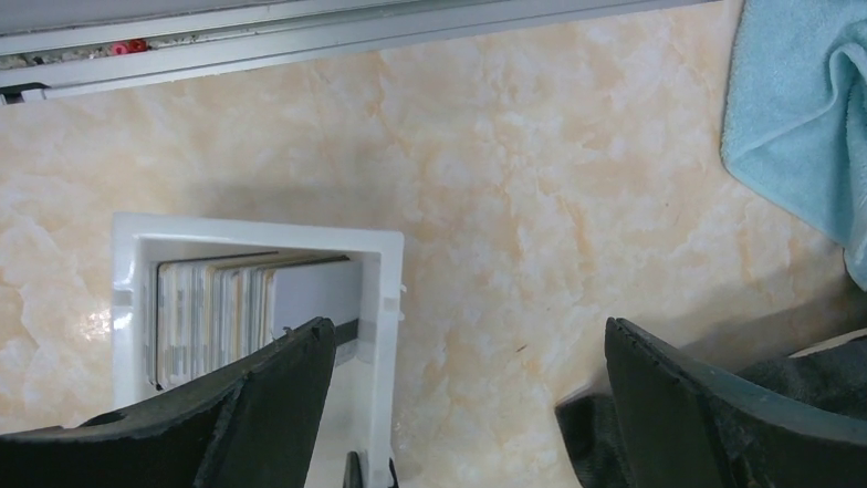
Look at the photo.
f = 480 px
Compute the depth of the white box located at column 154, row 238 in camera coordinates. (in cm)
20.0cm.
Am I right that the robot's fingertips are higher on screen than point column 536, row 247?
No.
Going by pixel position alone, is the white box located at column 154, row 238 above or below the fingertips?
Above.
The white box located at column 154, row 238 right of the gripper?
No.
